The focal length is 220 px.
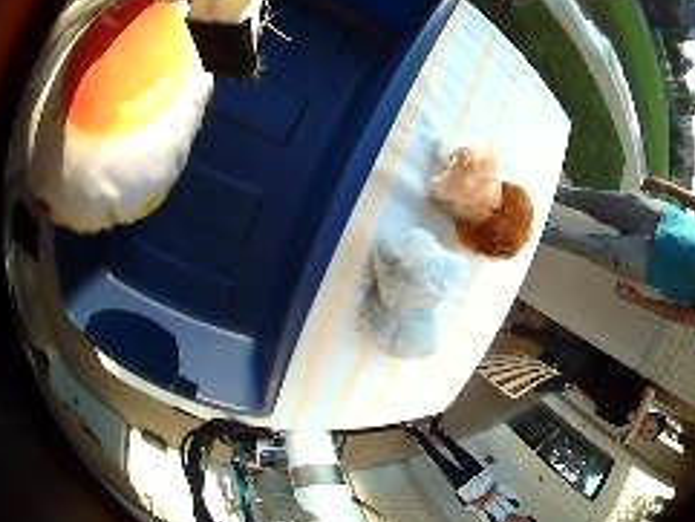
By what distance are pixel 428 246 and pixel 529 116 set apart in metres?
0.298

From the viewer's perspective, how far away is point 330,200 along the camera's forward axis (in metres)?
0.120

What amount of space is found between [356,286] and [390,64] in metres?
0.218

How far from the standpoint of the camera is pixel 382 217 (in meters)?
0.227

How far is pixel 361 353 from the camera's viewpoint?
0.300m

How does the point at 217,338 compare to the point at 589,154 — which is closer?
the point at 217,338

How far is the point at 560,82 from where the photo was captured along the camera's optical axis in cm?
77.2

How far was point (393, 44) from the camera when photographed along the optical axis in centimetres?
11.9

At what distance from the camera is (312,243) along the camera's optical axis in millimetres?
126

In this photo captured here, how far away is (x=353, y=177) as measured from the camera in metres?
0.113

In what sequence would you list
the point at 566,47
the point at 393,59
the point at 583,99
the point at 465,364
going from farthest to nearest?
1. the point at 583,99
2. the point at 566,47
3. the point at 465,364
4. the point at 393,59

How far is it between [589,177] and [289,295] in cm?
284.0

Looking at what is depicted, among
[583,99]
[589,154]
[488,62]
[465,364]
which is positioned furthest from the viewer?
[589,154]

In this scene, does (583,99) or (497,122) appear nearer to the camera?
(497,122)

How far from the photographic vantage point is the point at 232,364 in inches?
7.90

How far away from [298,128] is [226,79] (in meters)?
0.083

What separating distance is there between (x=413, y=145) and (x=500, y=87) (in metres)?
0.170

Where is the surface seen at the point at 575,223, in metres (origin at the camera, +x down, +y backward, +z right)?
(-0.203, -1.154, 1.847)

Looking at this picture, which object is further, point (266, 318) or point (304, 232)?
point (266, 318)

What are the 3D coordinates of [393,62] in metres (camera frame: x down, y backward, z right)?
(-0.128, -0.102, 0.024)

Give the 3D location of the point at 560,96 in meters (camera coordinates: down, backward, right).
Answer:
(-1.227, -0.831, 1.638)

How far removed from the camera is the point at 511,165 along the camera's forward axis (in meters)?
0.234

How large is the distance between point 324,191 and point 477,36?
29.6 cm
